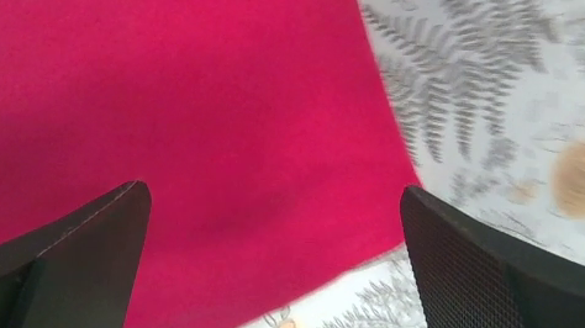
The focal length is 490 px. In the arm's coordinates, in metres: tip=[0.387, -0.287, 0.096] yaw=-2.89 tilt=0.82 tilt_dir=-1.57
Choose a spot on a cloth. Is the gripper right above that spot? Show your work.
Cloth: at (135, 10)
Going straight down, the gripper lands at: (231, 163)
Offset right in the picture: about -0.041 m
Offset up in the picture: about 0.066 m
Picture right, in the arm's axes = (cos(yaw), sin(yaw)) = (cos(-2.89), sin(-2.89)) = (-0.969, -0.249)
Picture up, in the arm's axes = (-sin(yaw), cos(yaw)) = (0.249, -0.969)
Move = offset right * picture right + offset up * picture up = -0.041 * (-0.969, -0.249) + 0.066 * (0.249, -0.969) = (0.056, -0.054) m
Target = tip + move = (0.387, -0.287) + (0.056, -0.054) = (0.443, -0.341) m
Length of the move = sqrt(0.056^2 + (-0.054)^2) = 0.078 m
Lined up (within 0.02 m)? 0.078 >= 0.02, so no
